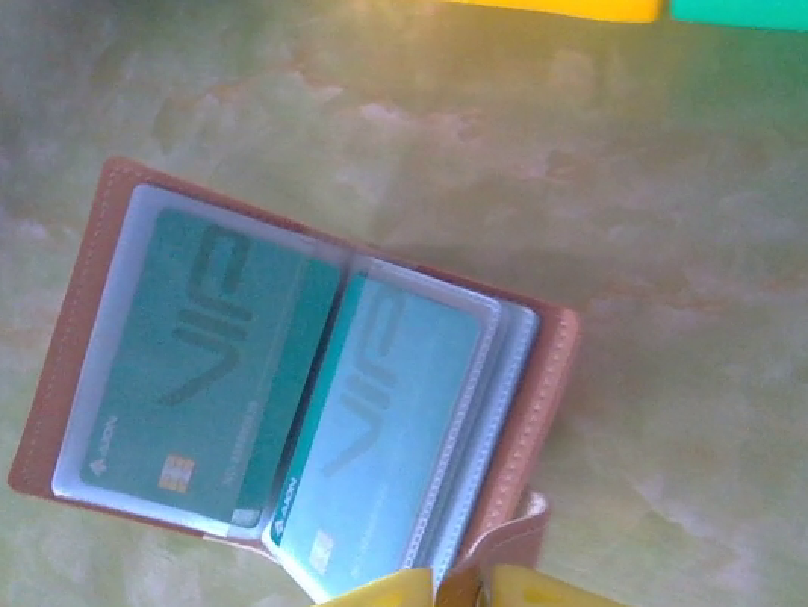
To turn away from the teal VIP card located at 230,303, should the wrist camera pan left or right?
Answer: right
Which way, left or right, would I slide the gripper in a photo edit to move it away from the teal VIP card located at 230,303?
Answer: right
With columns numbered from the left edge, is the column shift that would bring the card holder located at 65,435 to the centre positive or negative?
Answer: positive
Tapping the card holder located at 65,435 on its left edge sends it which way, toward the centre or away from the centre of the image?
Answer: toward the centre
